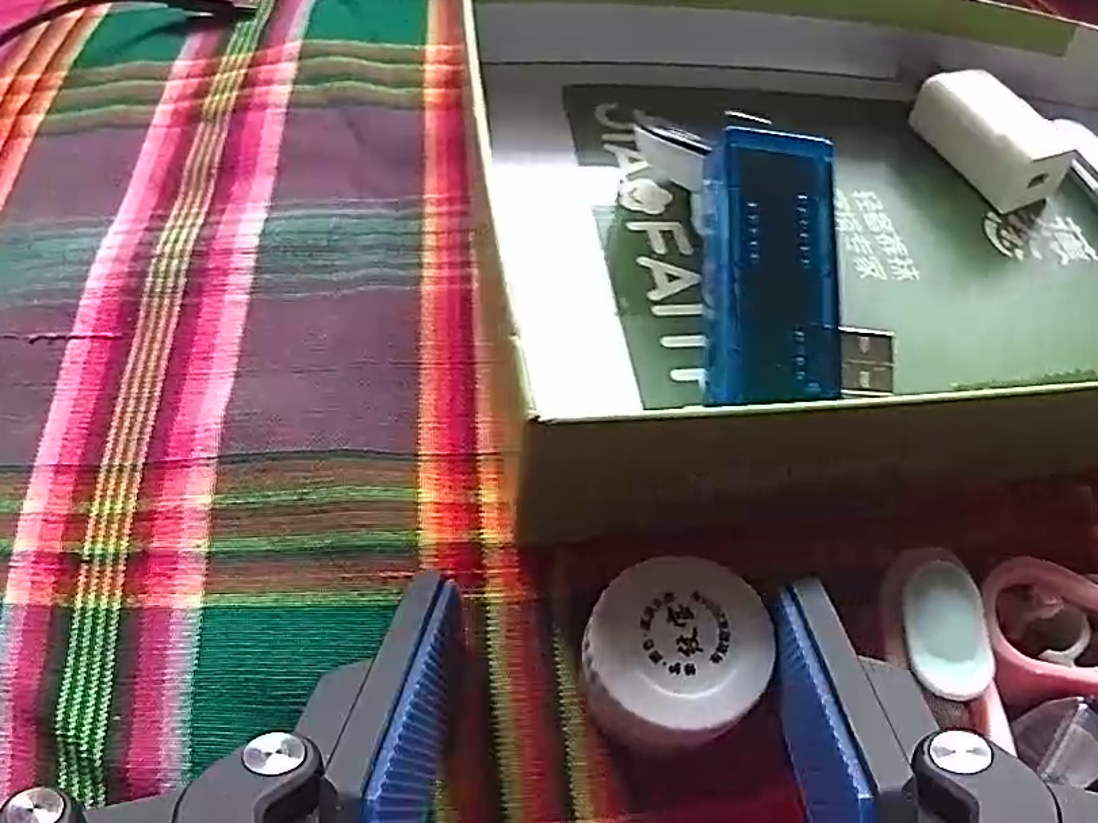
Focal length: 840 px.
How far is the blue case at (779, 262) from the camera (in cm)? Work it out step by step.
True span ~ 2.5 cm
Edges: (702, 263), (836, 262)
Apparent span = sqrt((836 - 702)**2 + (263 - 262)**2) = 134 px
Depth = focal length * true span / apparent span = 840 * 2.5 / 134 = 15.7 cm
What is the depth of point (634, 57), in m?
0.223
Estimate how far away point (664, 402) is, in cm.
15.5
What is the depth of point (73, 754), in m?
0.101
